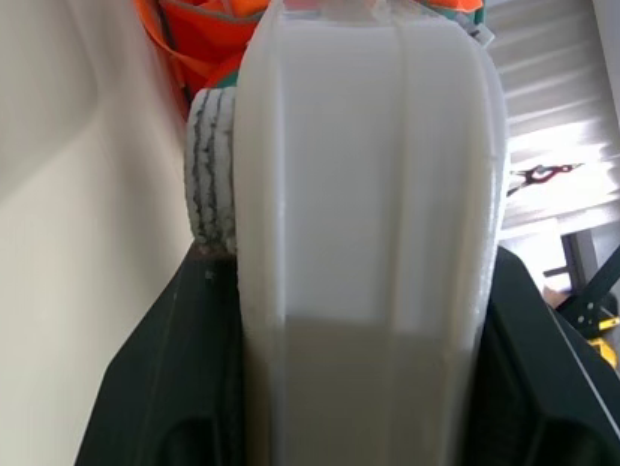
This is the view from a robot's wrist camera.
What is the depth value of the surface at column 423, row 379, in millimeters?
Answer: Its depth is about 63 mm.
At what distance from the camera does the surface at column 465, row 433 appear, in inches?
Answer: Estimated at 2.6 in.
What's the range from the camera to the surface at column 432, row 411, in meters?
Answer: That's 0.064 m.
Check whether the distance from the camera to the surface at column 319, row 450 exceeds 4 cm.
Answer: Yep.
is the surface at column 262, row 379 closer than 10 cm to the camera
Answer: Yep.
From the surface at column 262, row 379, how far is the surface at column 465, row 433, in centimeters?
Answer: Around 2.3 cm.
